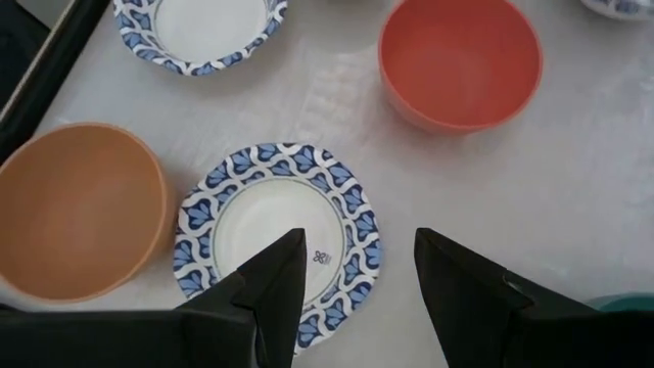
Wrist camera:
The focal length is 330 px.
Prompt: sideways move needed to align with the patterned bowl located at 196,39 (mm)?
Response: Estimate: 169 millimeters left.

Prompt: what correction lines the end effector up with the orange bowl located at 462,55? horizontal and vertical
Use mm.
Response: Move 135 millimeters right and 68 millimeters up to align with the orange bowl located at 462,55.

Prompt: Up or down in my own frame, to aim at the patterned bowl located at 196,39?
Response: It has to go up to point at the patterned bowl located at 196,39.

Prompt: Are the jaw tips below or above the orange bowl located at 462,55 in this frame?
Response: The jaw tips appear below the orange bowl located at 462,55 in the frame.

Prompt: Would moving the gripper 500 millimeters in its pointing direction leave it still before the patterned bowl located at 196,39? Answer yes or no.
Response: No

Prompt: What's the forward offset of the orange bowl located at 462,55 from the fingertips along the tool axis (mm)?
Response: 296 millimeters ahead.

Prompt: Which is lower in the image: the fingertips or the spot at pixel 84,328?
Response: The spot at pixel 84,328 is lower in the image.

